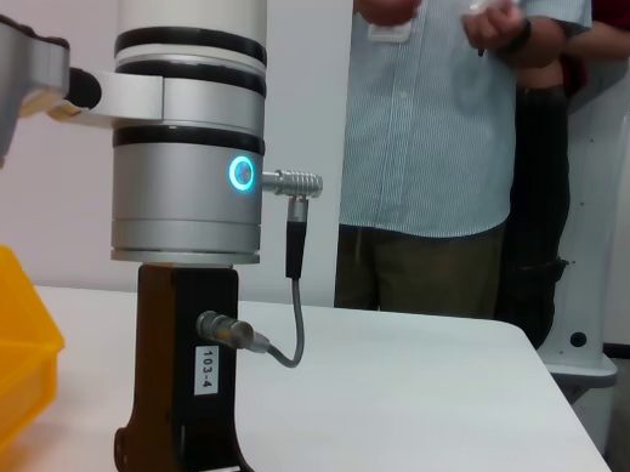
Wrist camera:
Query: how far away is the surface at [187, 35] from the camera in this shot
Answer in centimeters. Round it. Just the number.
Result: 26
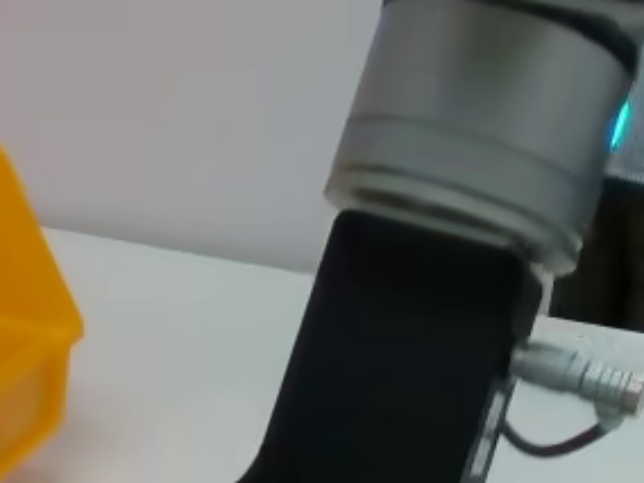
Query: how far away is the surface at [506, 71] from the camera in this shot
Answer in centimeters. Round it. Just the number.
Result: 22
